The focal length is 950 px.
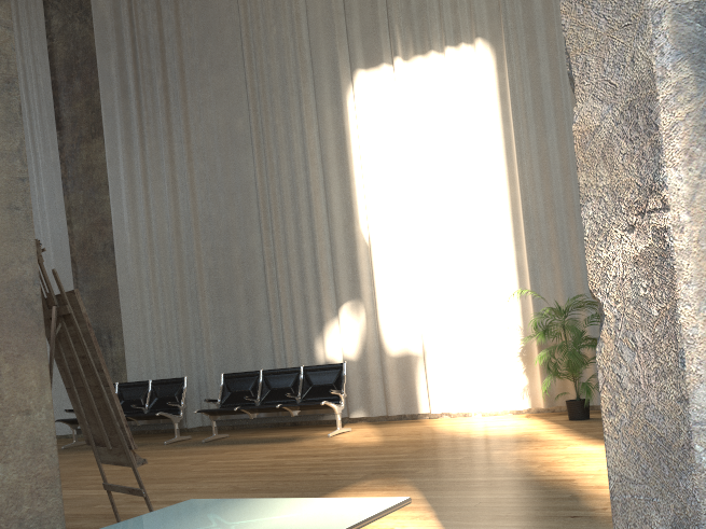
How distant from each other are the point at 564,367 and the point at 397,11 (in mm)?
4768

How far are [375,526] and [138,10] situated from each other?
10.3 metres

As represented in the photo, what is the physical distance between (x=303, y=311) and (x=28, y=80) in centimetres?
606

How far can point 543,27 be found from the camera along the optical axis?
36.6 ft

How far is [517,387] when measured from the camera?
36.5 ft

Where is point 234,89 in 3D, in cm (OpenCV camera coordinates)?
(-161, -235, 1300)

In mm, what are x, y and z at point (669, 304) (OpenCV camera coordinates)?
(583, 76, 1789)

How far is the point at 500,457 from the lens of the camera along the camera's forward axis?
7.82m

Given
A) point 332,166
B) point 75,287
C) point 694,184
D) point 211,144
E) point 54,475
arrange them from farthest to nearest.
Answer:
1. point 75,287
2. point 211,144
3. point 332,166
4. point 54,475
5. point 694,184

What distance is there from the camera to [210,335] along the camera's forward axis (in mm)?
13149

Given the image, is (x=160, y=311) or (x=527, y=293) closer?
(x=527, y=293)

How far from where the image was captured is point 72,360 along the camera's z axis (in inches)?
215

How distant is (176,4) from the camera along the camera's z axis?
1346 centimetres

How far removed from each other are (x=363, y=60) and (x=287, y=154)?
156 cm

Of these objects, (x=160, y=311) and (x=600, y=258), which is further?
(x=160, y=311)

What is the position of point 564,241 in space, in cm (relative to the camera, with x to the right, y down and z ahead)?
(238, -24, 1096)

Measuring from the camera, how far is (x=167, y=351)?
13477mm

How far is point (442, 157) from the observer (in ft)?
38.1

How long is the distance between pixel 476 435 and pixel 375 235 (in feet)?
11.0

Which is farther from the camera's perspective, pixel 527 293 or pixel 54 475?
pixel 527 293

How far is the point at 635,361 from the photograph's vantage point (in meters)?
1.90

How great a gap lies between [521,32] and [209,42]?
4.34 metres

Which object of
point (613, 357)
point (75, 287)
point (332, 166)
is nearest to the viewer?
point (613, 357)
